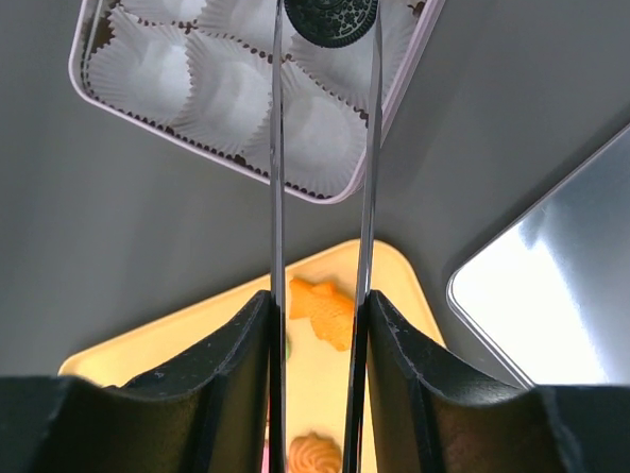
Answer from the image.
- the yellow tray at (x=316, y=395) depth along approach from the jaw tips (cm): 3.1
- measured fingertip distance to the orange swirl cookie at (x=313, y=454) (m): 0.210
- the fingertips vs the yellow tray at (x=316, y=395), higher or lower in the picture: higher
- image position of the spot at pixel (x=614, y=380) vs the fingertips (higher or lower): lower
